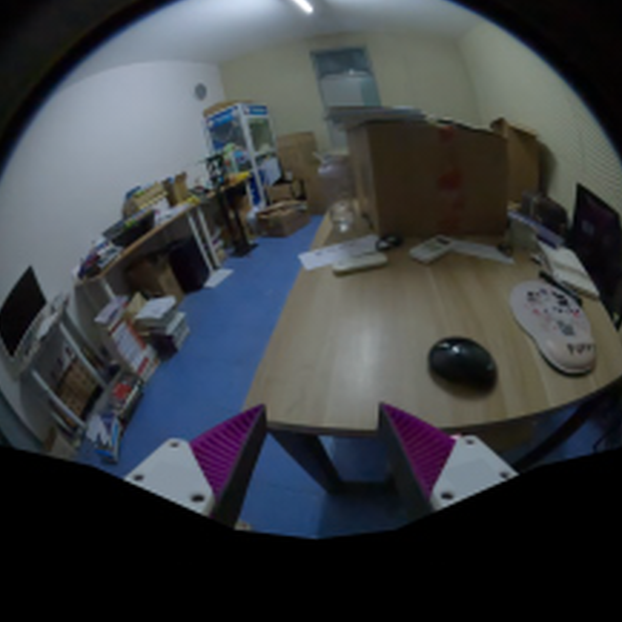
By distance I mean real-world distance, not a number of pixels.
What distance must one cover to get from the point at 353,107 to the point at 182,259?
2006 mm

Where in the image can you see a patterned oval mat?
(557,322)

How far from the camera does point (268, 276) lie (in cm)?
211.4

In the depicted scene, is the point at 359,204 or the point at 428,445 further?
the point at 359,204

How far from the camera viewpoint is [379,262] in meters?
0.521

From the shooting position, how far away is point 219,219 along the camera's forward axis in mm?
2816

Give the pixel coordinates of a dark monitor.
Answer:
(600, 245)

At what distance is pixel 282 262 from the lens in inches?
89.93

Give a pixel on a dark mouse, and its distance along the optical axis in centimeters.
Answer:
[462,362], 26.0 centimeters

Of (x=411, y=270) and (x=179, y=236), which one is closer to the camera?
(x=411, y=270)

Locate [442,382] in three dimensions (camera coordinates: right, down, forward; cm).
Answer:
(16.9, 9.2, 28.1)

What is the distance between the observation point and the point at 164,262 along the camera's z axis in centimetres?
187.7

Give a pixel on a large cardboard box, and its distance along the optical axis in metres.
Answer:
(431,173), 0.493 metres

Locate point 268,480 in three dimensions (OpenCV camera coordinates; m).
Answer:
(-0.172, 0.662, 0.808)

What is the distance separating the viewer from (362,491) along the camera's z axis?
28.12 inches

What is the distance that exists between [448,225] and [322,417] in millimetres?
584

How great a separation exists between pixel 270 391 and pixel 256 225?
287.2 centimetres

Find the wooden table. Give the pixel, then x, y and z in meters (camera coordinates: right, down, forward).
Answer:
(368, 331), at (0.089, 0.031, 0.384)

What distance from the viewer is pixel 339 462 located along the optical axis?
82.8cm

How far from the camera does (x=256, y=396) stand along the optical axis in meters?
0.326

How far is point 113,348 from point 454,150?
6.085ft

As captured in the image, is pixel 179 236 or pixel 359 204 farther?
pixel 179 236
